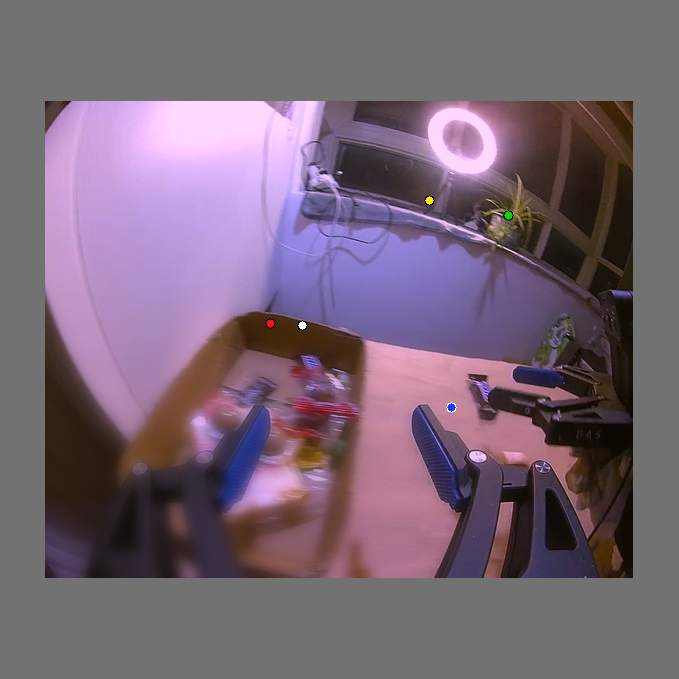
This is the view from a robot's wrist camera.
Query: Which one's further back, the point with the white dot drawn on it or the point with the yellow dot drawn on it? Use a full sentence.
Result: Of the pair the point with the white dot drawn on it and the point with the yellow dot drawn on it, the one farther out is the point with the yellow dot drawn on it.
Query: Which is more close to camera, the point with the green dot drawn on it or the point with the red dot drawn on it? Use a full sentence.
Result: Measured from the camera, the closer of the point with the green dot drawn on it and the point with the red dot drawn on it is the point with the red dot drawn on it.
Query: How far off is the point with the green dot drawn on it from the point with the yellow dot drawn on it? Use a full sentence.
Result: The 3D distance between the point with the yellow dot drawn on it and the point with the green dot drawn on it comes to 29.1 inches.
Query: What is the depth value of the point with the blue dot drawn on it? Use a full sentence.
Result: The depth of the point with the blue dot drawn on it is 11.8 inches.
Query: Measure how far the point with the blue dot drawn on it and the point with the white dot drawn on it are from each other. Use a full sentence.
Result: The point with the blue dot drawn on it and the point with the white dot drawn on it are 9.0 inches apart.
